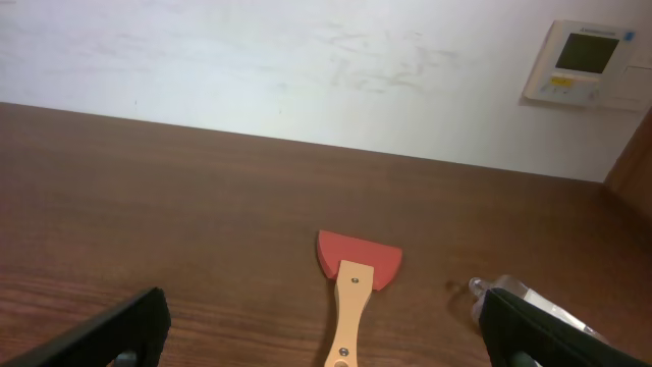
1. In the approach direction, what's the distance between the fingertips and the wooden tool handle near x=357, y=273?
18.7 cm.
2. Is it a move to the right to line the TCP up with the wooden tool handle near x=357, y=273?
Yep.
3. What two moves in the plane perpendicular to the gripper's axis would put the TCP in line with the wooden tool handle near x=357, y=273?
3.2 cm to the right, 14.5 cm down.
